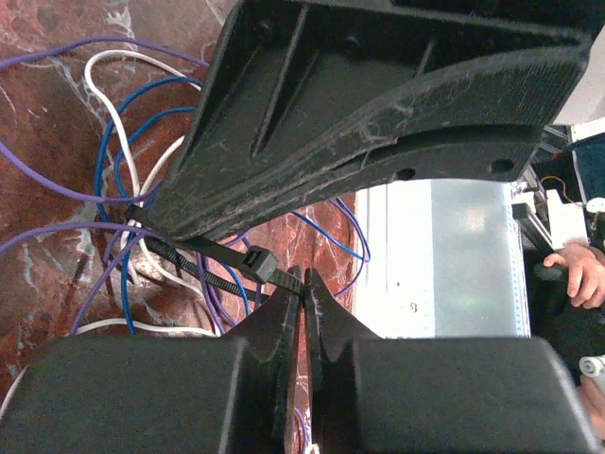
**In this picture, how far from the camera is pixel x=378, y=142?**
Roughly 0.106 m.

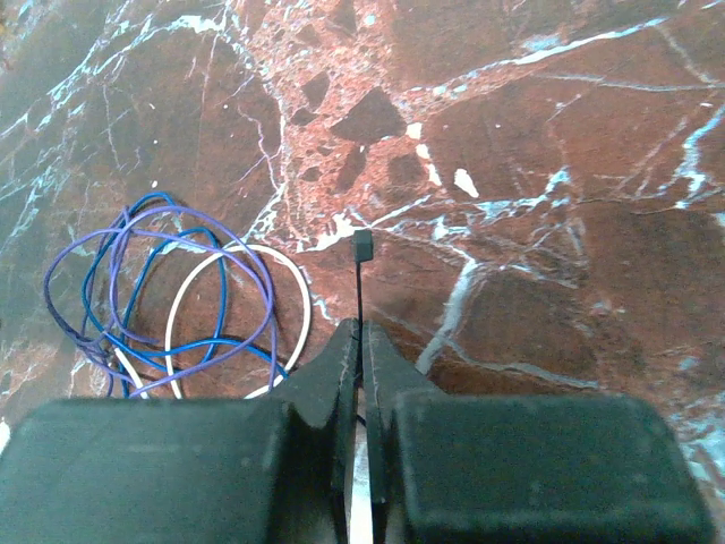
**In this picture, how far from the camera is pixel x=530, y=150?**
Roughly 0.141 m.

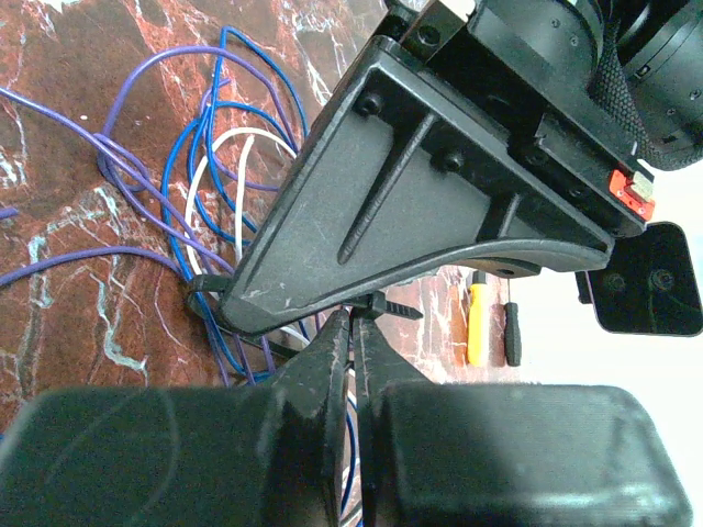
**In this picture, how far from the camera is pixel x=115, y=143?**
Roughly 0.128 m.

